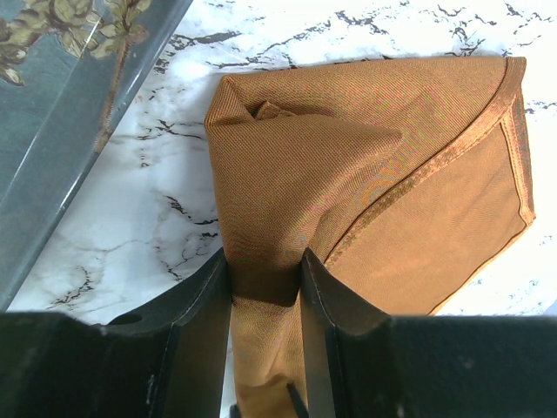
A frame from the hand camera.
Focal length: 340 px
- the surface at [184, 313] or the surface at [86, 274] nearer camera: surface at [184, 313]
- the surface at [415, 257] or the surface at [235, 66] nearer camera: surface at [235, 66]
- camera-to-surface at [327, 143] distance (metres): 0.122
